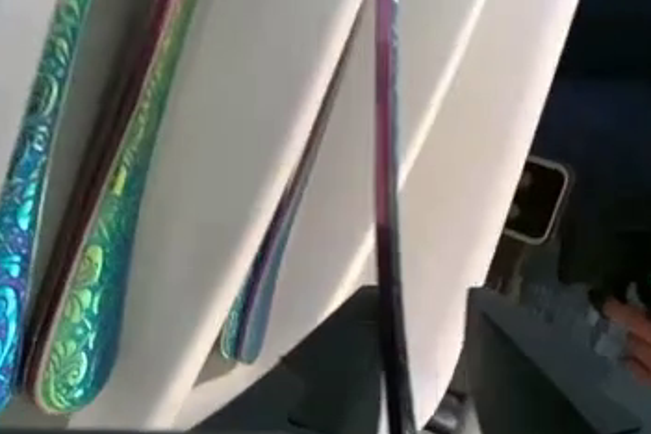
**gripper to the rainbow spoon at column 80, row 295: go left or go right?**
Left

